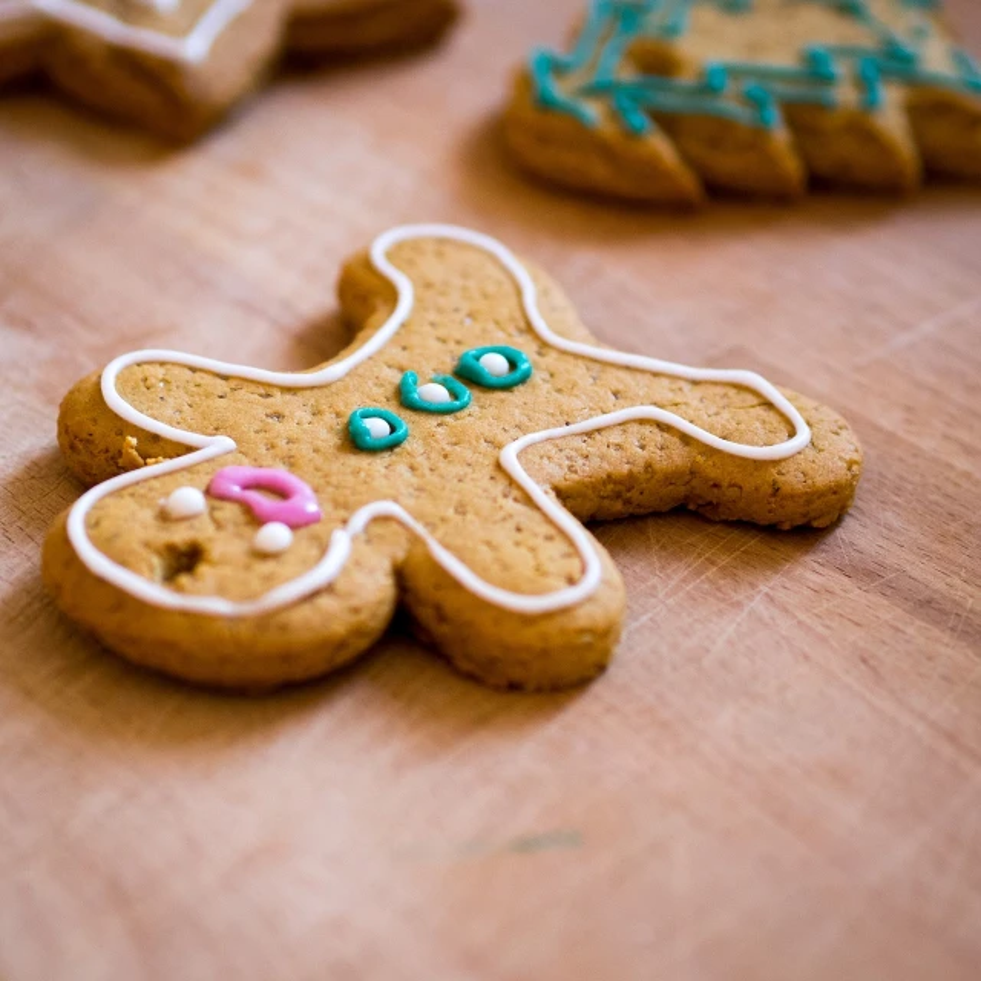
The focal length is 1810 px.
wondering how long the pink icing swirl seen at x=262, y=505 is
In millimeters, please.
12 mm
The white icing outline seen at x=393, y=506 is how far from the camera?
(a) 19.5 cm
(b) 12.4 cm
(a) 19.5 cm
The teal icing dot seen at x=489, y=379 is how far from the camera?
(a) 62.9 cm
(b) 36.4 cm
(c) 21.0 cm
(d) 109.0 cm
(c) 21.0 cm
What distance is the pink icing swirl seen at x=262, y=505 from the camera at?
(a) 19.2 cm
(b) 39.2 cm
(a) 19.2 cm
